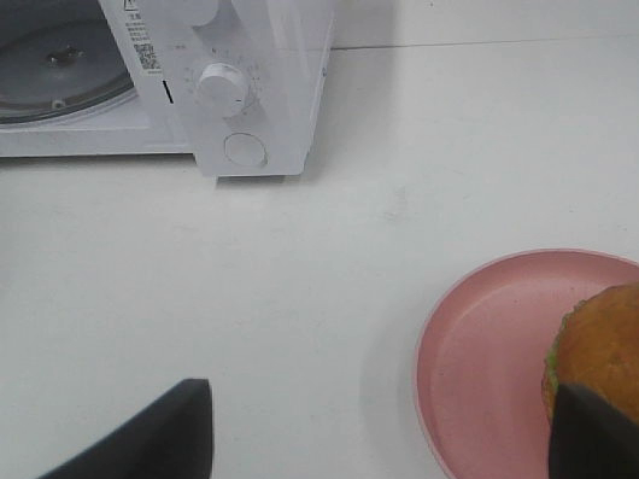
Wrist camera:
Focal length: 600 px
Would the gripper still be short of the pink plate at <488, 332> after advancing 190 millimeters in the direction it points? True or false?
True
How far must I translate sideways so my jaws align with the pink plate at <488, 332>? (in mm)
Right 76 millimeters
